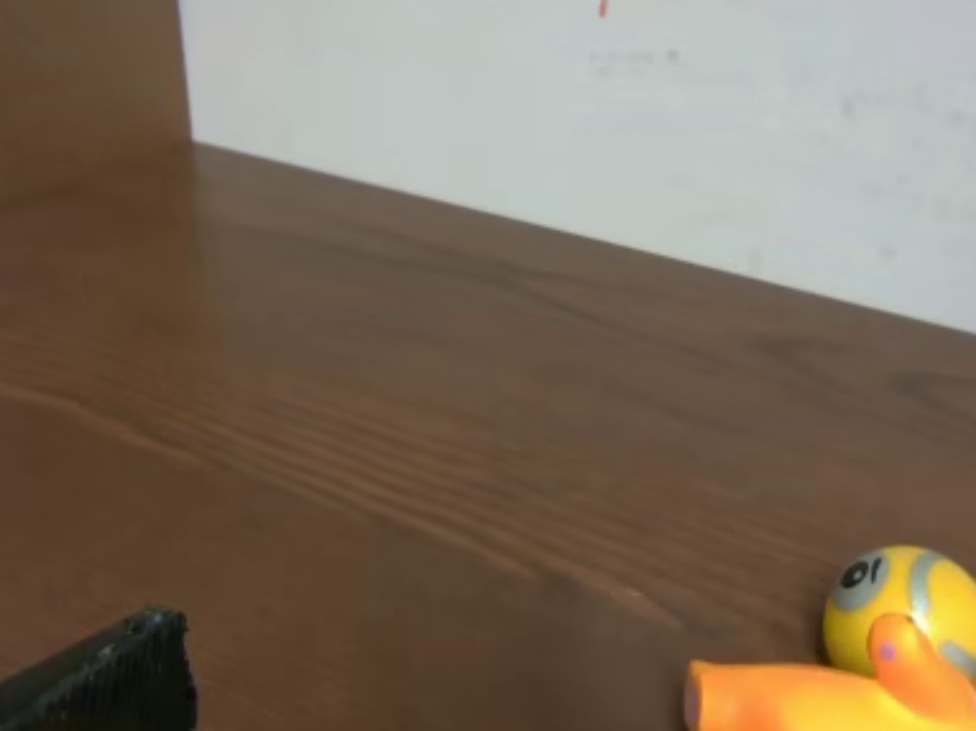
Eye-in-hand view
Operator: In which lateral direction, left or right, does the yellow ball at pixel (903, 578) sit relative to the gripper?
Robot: right
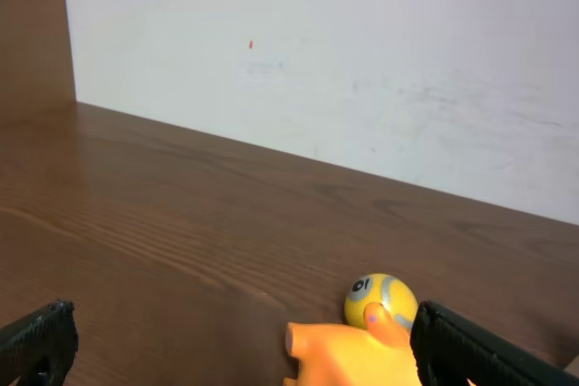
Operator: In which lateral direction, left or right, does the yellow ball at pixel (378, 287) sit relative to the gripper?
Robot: right
